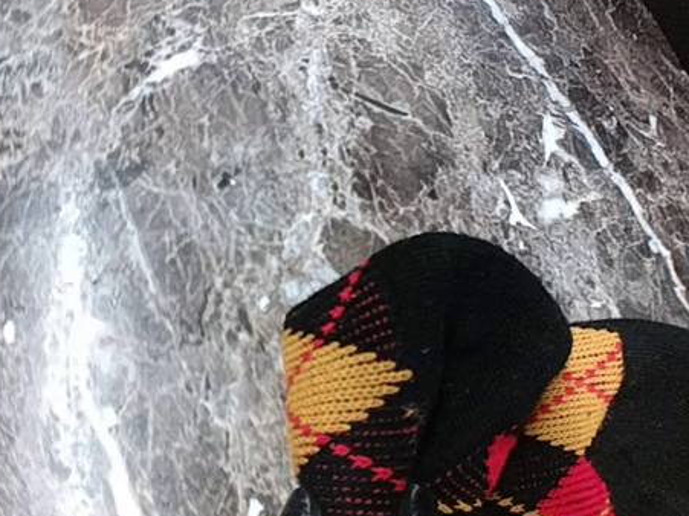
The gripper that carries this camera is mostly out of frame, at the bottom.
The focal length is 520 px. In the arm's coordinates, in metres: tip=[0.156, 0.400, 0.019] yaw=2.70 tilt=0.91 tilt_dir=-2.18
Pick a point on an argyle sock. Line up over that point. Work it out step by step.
Argyle sock: pixel (423, 359)
Going straight down, the gripper lands at: (346, 507)
Gap right in the picture ~ 0.007 m
Gap up in the picture ~ 0.027 m
Picture right, in the arm's axes = (cos(yaw), sin(yaw)) = (cos(2.70), sin(2.70)) = (-0.904, 0.427)
Picture up, in the arm's axes = (-sin(yaw), cos(yaw)) = (-0.427, -0.904)
Move = gap right * picture right + gap up * picture up = 0.007 * (-0.904, 0.427) + 0.027 * (-0.427, -0.904) = (-0.018, -0.021) m
New position = tip + move = (0.156, 0.400) + (-0.018, -0.021) = (0.138, 0.379) m
Length of the move = sqrt((-0.018)**2 + (-0.021)**2) = 0.028 m
Lined up before the move (within 0.02 m)? 0.028 >= 0.02, so no
